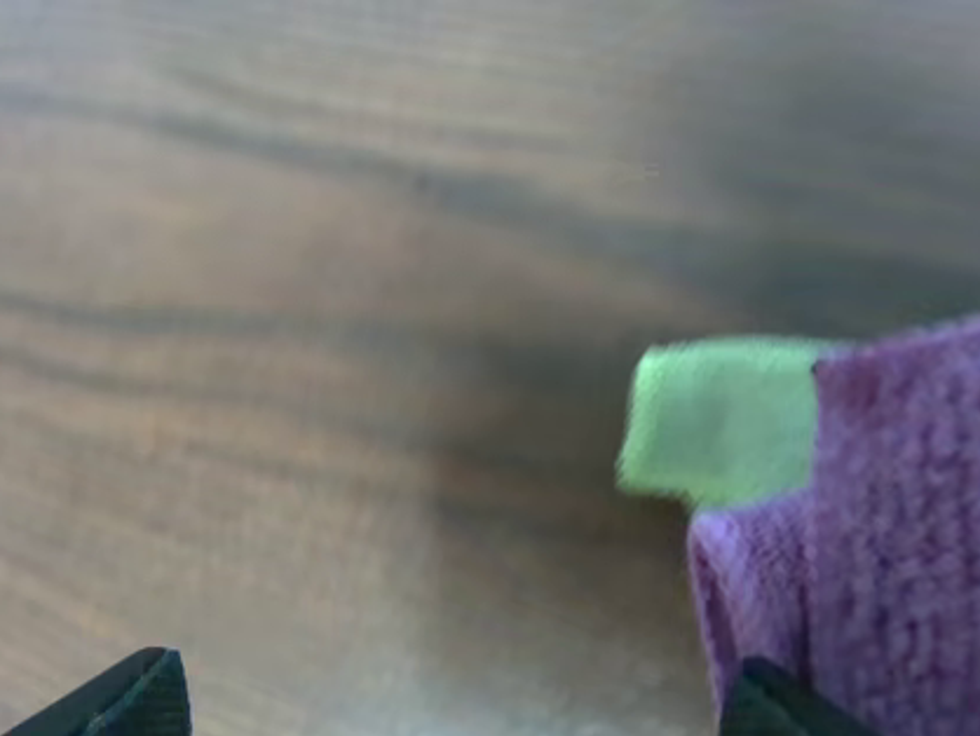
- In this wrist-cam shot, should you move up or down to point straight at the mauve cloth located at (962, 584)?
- Direction: up.
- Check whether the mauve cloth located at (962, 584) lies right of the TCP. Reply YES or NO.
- YES.
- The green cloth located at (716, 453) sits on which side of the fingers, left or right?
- Right, no doubt.
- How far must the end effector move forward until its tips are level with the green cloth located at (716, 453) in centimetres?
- Around 6.5 cm to go.
